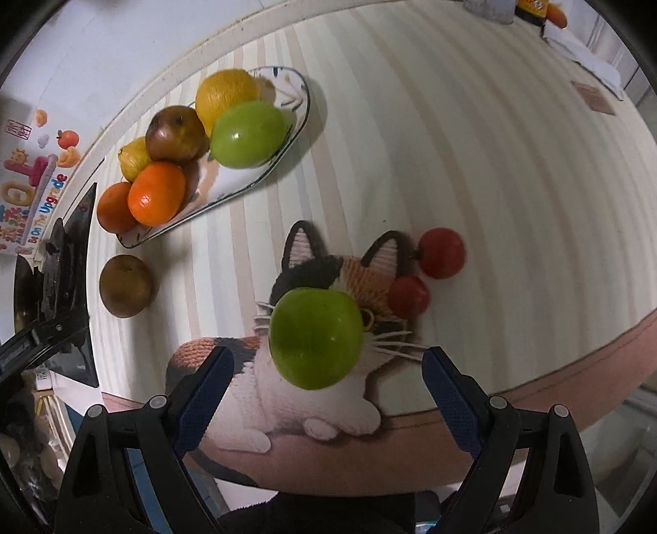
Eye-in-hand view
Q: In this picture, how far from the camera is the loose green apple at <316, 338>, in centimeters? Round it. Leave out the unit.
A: 12
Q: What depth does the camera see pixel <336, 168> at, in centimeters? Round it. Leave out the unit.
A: 18
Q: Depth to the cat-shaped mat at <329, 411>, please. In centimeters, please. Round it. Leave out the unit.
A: 17
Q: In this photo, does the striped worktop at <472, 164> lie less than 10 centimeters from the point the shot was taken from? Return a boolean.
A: false
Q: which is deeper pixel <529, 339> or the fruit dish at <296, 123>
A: fruit dish at <296, 123>
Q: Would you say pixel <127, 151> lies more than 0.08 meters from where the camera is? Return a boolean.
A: true
